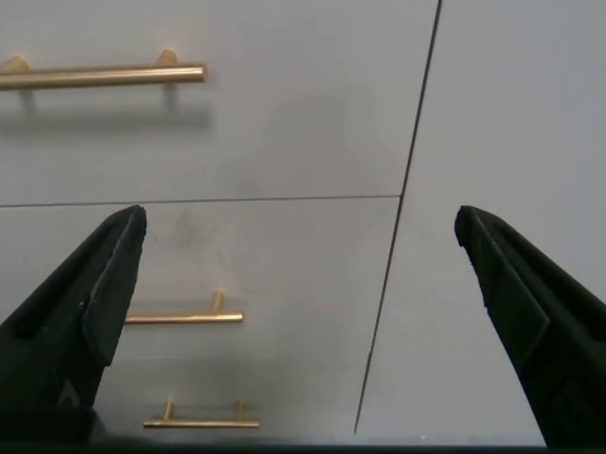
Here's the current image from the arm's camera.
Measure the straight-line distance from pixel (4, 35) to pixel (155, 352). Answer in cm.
Around 36.1 cm.
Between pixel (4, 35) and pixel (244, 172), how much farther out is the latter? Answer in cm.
Close to 8.0 cm.
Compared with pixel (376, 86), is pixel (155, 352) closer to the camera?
No.
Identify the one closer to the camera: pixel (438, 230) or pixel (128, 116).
It's pixel (128, 116).
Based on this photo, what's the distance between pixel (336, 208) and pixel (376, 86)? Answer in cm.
I'd say 10.5 cm.
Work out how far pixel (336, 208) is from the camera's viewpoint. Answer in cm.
Somewhere near 33.9 cm.
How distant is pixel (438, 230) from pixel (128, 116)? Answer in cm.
About 26.3 cm.
